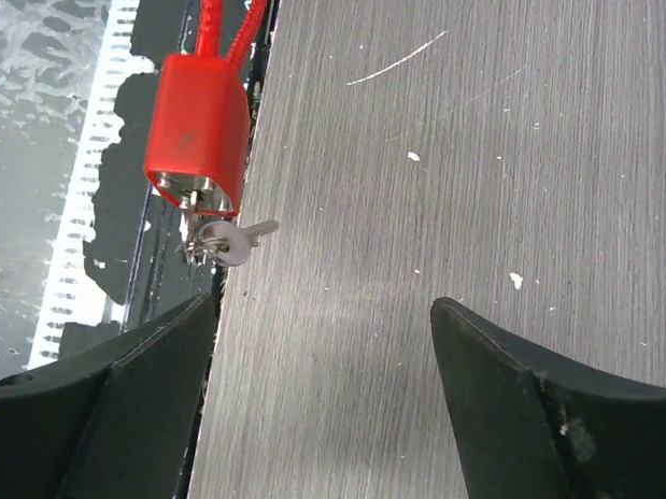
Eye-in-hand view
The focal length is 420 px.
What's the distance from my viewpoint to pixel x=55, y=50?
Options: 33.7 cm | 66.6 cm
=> 33.7 cm
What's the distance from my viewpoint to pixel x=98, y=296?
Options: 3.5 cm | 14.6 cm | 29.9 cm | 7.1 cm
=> 29.9 cm
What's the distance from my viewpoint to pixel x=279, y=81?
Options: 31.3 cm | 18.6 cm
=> 31.3 cm
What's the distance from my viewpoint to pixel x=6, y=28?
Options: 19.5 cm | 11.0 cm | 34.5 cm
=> 34.5 cm
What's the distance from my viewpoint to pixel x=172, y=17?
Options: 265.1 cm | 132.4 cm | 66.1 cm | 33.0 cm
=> 33.0 cm
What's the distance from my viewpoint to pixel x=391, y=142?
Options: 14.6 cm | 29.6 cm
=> 29.6 cm
